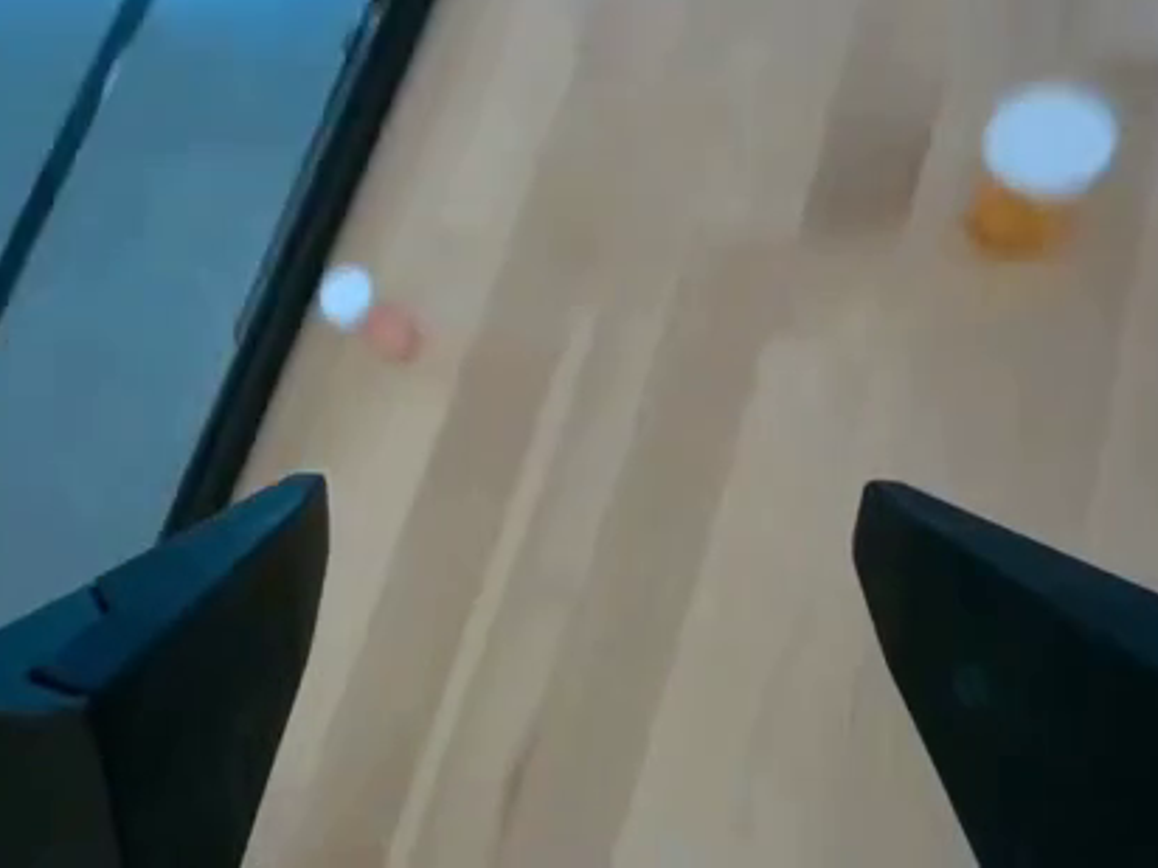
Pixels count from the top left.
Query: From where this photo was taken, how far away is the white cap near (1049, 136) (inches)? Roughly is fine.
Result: From where the picture was taken, the white cap near (1049, 136) is about 14 in away.
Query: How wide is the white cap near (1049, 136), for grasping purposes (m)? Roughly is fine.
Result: The true width of the white cap near (1049, 136) is 0.05 m.
